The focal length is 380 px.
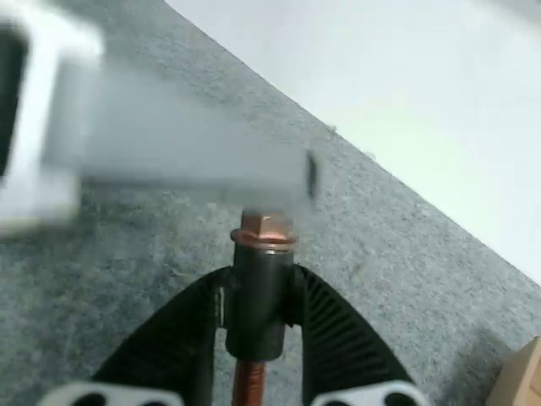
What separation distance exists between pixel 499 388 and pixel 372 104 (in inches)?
12.71

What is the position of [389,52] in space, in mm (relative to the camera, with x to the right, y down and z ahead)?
(124, -172, 435)

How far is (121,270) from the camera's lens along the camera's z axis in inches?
9.10

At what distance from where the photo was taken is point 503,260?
0.424 meters

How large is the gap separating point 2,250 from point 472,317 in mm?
350

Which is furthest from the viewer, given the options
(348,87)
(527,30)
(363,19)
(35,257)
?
(348,87)

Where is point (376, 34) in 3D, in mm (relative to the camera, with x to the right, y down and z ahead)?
(110, -193, 438)

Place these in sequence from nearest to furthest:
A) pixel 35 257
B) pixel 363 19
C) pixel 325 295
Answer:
pixel 325 295 → pixel 35 257 → pixel 363 19

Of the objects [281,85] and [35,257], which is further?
[281,85]

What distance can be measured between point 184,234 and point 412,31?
329 millimetres

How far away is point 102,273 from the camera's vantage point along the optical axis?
0.739ft

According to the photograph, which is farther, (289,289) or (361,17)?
(361,17)

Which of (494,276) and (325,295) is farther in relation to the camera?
(494,276)

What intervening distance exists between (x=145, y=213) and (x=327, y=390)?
8.76 inches

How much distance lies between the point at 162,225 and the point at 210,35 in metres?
0.407

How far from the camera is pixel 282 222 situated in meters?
0.123

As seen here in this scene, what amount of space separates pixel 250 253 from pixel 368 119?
0.394m

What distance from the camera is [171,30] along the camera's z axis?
53.8 centimetres

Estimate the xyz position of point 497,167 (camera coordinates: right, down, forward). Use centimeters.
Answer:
(23.1, -3.9, 40.8)

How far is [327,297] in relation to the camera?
109 mm

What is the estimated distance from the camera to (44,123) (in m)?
0.070

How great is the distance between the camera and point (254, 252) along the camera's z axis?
11.7cm

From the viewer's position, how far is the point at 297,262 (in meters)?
0.295
